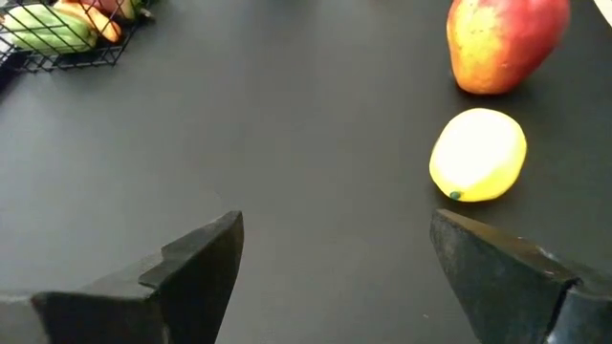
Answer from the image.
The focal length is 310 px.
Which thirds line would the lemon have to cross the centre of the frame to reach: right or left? left
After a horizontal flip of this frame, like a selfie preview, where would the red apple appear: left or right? left
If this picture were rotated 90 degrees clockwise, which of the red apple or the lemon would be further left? the lemon
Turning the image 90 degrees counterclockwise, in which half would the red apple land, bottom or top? top
